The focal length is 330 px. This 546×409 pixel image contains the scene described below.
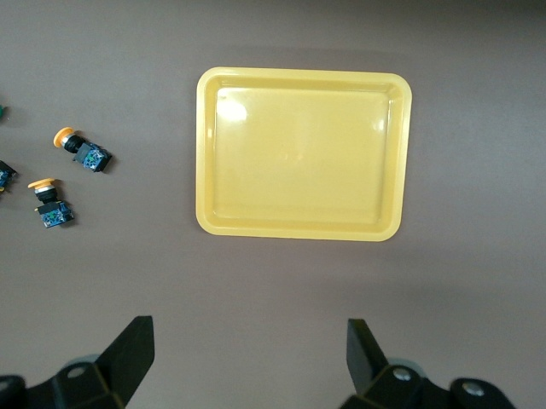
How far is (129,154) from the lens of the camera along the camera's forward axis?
556mm

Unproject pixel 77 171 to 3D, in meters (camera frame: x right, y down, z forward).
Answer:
(-0.339, -0.059, 0.561)

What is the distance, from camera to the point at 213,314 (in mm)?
591

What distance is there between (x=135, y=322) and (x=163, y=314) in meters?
0.496

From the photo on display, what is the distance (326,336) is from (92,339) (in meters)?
0.429

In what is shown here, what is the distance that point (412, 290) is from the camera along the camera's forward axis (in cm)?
57.9

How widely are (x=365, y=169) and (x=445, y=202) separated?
5.84 inches

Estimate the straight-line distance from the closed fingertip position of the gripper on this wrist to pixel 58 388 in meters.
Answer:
0.085

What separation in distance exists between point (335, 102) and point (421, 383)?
0.495m

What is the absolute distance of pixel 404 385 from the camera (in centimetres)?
9.9

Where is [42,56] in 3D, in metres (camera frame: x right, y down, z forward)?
(-0.382, -0.245, 0.537)

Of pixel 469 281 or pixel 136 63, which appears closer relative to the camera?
pixel 136 63

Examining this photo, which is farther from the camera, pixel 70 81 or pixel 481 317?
pixel 481 317

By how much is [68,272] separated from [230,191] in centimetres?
32.8

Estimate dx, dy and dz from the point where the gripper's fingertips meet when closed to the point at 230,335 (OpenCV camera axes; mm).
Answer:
(-70, 175, 432)

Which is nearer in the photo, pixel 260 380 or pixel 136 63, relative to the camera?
pixel 136 63

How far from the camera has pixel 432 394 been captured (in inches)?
4.00

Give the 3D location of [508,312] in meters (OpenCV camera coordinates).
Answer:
(0.414, 0.190, 0.581)

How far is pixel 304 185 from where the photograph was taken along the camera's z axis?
559mm

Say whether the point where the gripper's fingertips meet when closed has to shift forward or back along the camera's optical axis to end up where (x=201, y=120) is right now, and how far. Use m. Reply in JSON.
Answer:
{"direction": "forward", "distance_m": 0.363}

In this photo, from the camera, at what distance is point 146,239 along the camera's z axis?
0.576m

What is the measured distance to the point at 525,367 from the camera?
0.594m

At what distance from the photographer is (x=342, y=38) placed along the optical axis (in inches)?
20.72

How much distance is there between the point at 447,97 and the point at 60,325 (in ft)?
2.575

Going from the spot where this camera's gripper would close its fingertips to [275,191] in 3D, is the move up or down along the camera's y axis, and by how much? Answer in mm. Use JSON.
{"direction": "up", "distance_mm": 84}
